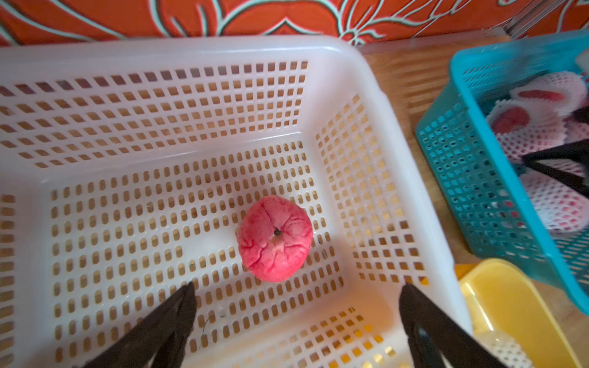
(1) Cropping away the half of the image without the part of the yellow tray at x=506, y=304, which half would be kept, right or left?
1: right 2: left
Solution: 1
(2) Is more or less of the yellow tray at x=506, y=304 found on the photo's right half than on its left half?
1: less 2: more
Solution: 2
